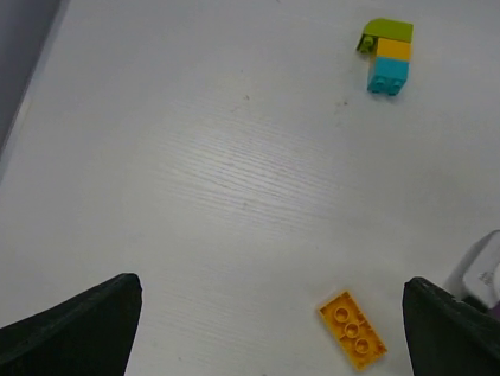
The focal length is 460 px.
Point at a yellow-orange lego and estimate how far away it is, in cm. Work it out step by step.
Location: (346, 323)
Endpoints: (332, 300), (373, 362)
Apparent size = sqrt((373 - 332)^2 + (362 - 300)^2) = 74 px
Real size ≈ 6.3 cm
Distance = focal length * real size / apparent size = 460 * 6.3 / 74 = 39.2 cm
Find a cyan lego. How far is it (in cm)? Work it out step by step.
Location: (389, 74)
Endpoints: (370, 73), (406, 79)
Apparent size = sqrt((406 - 370)^2 + (79 - 73)^2) = 36 px
Real size ≈ 3.4 cm
Distance = focal length * real size / apparent size = 460 * 3.4 / 36 = 43.4 cm
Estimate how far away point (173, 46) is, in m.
0.45
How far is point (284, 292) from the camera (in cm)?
41.9
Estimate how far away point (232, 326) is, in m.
0.41
